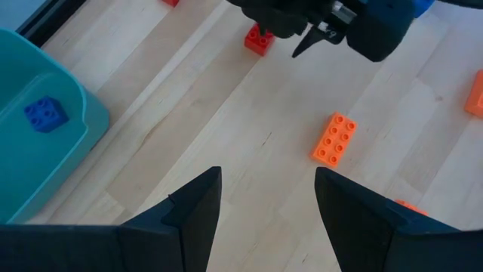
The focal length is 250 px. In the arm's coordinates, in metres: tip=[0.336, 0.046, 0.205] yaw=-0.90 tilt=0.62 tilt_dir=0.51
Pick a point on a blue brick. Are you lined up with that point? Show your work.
Blue brick: at (45, 114)
Going straight down, the gripper lands at: (234, 195)
Gap right in the image ≈ -0.229 m
Gap up in the image ≈ 0.093 m
Image right, in the arm's axes = (cos(yaw), sin(yaw)) = (cos(-0.90), sin(-0.90)) = (0.622, -0.783)
Image up, in the arm's axes = (-sin(yaw), cos(yaw)) = (0.783, 0.622)
Move = gap right × image right + gap up × image up = -0.229 × (0.622, -0.783) + 0.093 × (0.783, 0.622) = (-0.070, 0.237) m
Goal = tip + move = (0.336, 0.046) + (-0.070, 0.237) = (0.266, 0.283) m
Distance to move = √((-0.070)² + 0.237²) = 0.247 m
Lined up (within 0.02 m)? 0.247 ≥ 0.02, so no
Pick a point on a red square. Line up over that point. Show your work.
Red square: at (257, 40)
Going straight down, the gripper lands at: (234, 195)
Gap right in the image ≈ 0.027 m
Gap up in the image ≈ 0.198 m
Image right, in the arm's axes = (cos(yaw), sin(yaw)) = (cos(-0.90), sin(-0.90)) = (0.622, -0.783)
Image up, in the arm's axes = (-sin(yaw), cos(yaw)) = (0.783, 0.622)
Move = gap right × image right + gap up × image up = 0.027 × (0.622, -0.783) + 0.198 × (0.783, 0.622) = (0.172, 0.102) m
Goal = tip + move = (0.336, 0.046) + (0.172, 0.102) = (0.508, 0.148) m
Distance to move = √(0.172² + 0.102²) = 0.200 m
Lined up before the move (within 0.02 m)? 0.200 ≥ 0.02, so no
